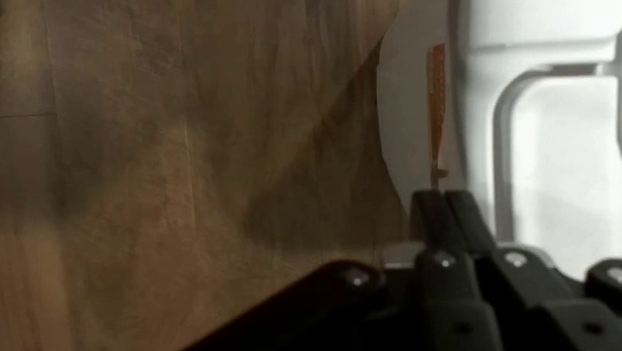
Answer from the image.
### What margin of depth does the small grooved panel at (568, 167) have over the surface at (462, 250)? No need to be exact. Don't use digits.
four centimetres

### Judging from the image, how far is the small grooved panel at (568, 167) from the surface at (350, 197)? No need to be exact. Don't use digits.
fifty-nine centimetres

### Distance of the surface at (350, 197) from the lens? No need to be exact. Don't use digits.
seventy-seven centimetres

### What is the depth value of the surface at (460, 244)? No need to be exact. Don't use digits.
fourteen centimetres

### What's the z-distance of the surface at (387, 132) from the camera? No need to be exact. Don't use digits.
seventy-two centimetres

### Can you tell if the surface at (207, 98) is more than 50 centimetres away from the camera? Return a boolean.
true

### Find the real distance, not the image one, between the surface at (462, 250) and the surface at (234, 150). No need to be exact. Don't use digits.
sixty-four centimetres

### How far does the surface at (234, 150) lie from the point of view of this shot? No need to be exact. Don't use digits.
seventy-six centimetres

